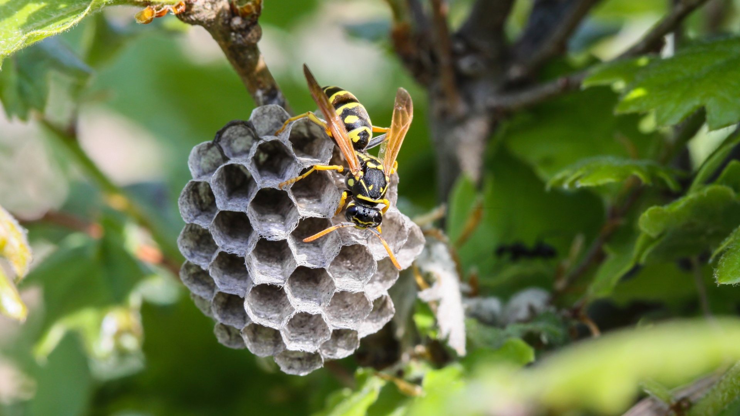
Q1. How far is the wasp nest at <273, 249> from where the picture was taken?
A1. About 9.8 cm.

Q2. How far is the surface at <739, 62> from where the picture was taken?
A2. About 9.9 cm.

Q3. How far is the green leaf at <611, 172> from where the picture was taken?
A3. About 10.0 cm.

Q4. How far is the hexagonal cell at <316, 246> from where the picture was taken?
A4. About 9.7 cm.

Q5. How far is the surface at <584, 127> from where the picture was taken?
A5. About 13.1 cm.

